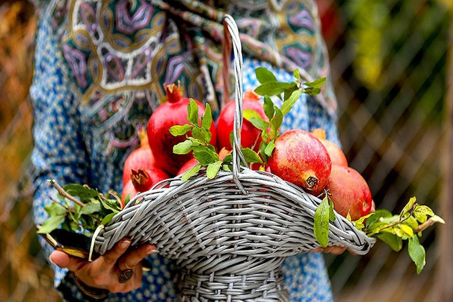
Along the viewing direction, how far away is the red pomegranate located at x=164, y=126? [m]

1.305 meters

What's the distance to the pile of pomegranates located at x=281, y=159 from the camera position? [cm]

123.5 centimeters

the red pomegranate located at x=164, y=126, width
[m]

0.101 meters

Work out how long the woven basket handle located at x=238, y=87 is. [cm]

22.9 centimeters

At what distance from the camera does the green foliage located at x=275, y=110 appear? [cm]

128.2 centimeters

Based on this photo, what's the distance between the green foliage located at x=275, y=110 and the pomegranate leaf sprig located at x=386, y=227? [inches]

8.8 inches

